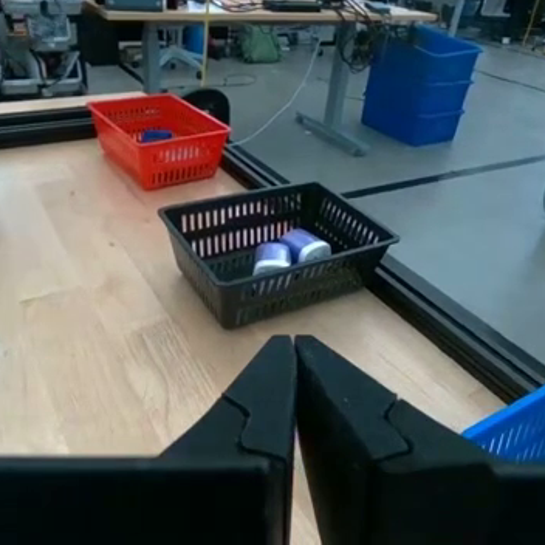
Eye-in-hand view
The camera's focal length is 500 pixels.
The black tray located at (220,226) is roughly 0.153 m across.
